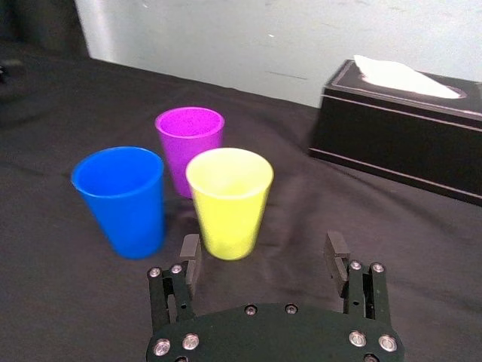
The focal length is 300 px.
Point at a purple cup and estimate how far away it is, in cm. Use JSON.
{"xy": [191, 137], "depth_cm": 26.2}
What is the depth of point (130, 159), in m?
0.251
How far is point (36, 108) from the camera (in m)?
0.476
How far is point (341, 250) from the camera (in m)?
0.168
